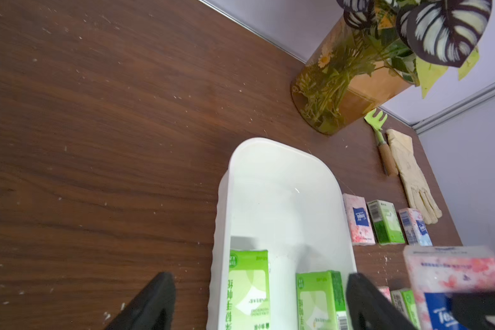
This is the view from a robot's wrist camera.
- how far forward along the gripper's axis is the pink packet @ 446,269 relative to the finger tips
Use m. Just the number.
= 0.04
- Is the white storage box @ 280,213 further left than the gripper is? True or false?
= false
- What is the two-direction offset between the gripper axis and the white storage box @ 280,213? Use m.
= right: 0.02 / down: 0.12
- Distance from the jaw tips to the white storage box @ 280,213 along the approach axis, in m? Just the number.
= 0.17
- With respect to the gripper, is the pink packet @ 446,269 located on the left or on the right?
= right
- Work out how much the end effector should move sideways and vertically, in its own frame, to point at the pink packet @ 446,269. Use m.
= right: 0.14 / down: 0.05
